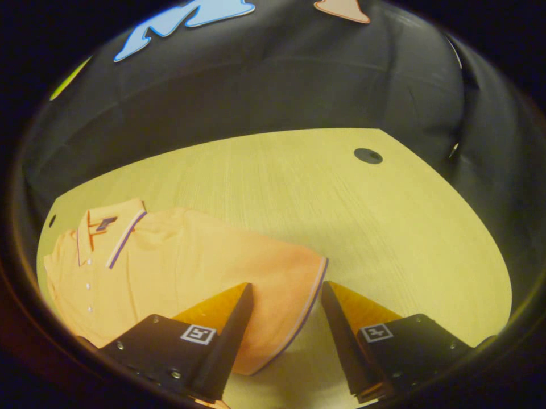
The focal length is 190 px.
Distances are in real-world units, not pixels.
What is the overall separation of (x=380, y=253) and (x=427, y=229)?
0.084 meters

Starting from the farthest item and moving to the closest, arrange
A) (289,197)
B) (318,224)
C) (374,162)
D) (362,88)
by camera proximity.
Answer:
(362,88)
(374,162)
(289,197)
(318,224)

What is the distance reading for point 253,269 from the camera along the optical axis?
149 mm

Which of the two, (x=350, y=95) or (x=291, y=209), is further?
(x=350, y=95)

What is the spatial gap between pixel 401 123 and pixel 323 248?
444 mm

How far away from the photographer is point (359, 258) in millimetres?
146

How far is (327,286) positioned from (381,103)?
480mm

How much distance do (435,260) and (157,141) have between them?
54.1cm

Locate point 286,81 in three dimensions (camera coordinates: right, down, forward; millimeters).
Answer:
(21, -287, 291)

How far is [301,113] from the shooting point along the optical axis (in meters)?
0.350

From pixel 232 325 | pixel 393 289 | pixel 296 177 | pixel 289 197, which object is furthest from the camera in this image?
pixel 296 177

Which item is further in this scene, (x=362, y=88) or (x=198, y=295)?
(x=362, y=88)

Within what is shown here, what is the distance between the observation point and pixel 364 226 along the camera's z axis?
17.0 centimetres

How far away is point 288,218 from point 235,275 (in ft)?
0.274

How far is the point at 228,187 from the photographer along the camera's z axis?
228 mm

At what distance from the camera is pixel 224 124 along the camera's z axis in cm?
34.4

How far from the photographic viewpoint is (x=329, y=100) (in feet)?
1.082

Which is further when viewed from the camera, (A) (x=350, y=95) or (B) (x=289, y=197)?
(A) (x=350, y=95)

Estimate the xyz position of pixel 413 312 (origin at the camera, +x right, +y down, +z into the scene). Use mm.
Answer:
(123, 110, 96)

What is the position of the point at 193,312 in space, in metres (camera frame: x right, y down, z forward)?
(-0.051, 0.075, 0.085)

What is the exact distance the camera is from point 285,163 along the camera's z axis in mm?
259

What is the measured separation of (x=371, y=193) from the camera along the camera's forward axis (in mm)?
205

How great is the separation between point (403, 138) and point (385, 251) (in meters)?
0.414
